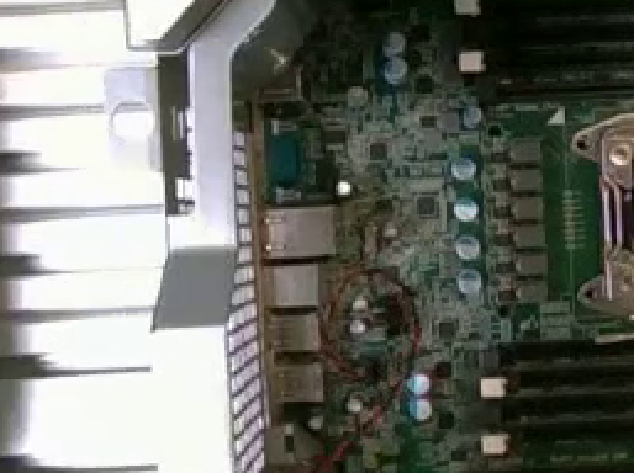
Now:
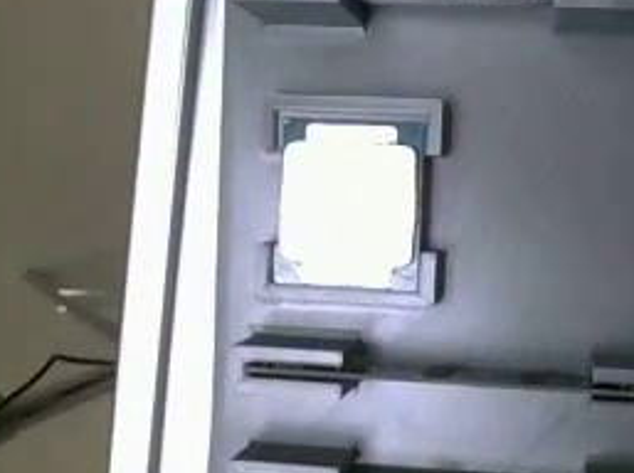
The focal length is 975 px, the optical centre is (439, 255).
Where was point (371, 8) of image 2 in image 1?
out of view
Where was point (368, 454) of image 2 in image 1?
out of view
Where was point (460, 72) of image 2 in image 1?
out of view
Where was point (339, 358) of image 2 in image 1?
out of view
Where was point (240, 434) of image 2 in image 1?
out of view
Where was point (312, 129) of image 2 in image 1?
out of view
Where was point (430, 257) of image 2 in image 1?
out of view
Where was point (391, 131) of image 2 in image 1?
out of view
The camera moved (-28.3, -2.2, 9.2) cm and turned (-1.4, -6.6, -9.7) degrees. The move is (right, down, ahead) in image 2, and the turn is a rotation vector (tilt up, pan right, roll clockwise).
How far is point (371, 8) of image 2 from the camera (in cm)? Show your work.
Match in image 1: out of view, so can't triangulate
Estimated depth ≈ 31.0 cm
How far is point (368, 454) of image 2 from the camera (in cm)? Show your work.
Match in image 1: out of view, so can't triangulate
Estimated depth ≈ 31.5 cm
